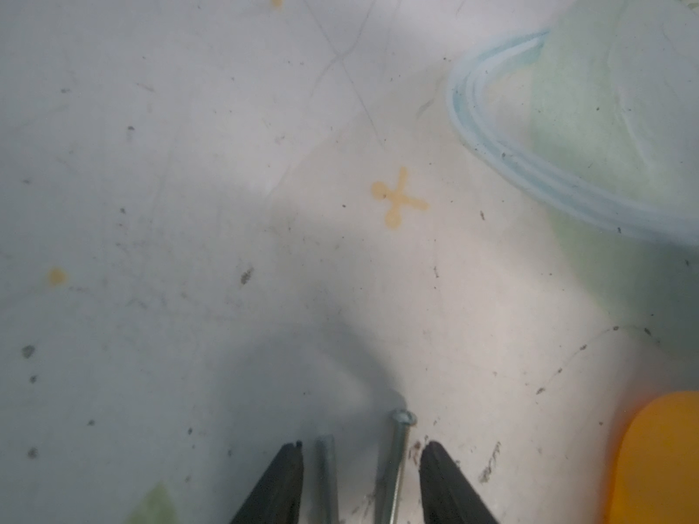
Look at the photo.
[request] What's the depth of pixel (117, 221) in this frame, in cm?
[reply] 9.4 centimetres.
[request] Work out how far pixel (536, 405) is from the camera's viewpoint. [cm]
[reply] 11.8 centimetres, roughly.
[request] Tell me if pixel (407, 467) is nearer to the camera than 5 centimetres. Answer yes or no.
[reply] no
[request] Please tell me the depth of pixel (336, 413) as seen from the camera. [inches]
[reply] Roughly 3.9 inches.
